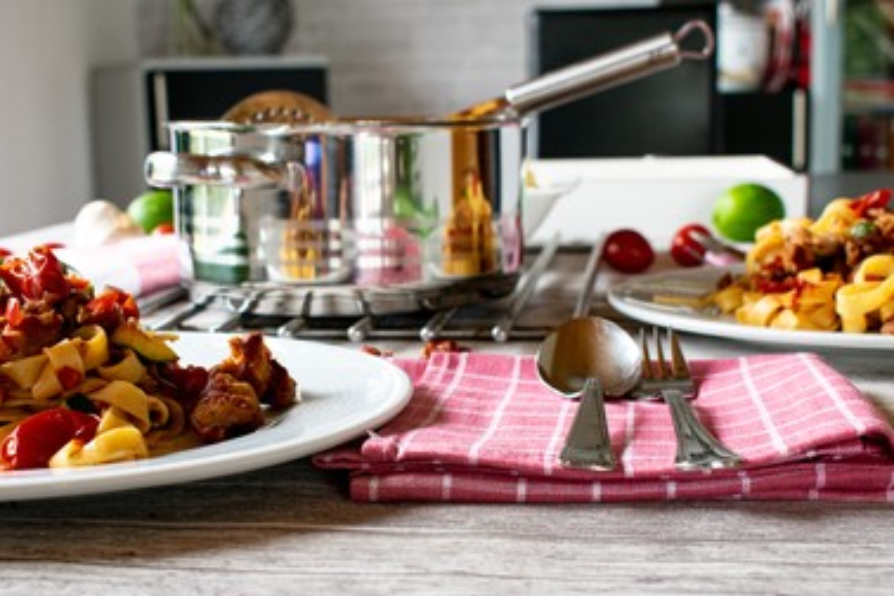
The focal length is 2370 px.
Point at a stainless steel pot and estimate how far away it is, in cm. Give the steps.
Pixel: (374, 190)
Opposite edges: (180, 232), (710, 48)
Size in pixels = sqrt((710 - 180)^2 + (232 - 48)^2) = 561 px
Physical size ≈ 29.9 cm
Distance from the camera = focal length * physical size / size in pixels = 2370 * 29.9 / 561 = 126.3 cm
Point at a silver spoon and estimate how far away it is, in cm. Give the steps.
Pixel: (590, 374)
Opposite edges: (590, 467), (599, 242)
Size in pixels = sqrt((599 - 590)^2 + (467 - 242)^2) = 225 px
Physical size ≈ 10.1 cm
Distance from the camera = focal length * physical size / size in pixels = 2370 * 10.1 / 225 = 106.4 cm
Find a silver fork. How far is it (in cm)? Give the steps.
Pixel: (677, 403)
Opposite edges: (644, 329), (710, 467)
Size in pixels = sqrt((710 - 644)^2 + (467 - 329)^2) = 153 px
Physical size ≈ 6.2 cm
Distance from the camera = focal length * physical size / size in pixels = 2370 * 6.2 / 153 = 96.0 cm
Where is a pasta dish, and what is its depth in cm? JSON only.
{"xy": [50, 374], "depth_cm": 95.4}
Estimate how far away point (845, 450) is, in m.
0.905
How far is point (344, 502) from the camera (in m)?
0.912
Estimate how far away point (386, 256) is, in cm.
126.5
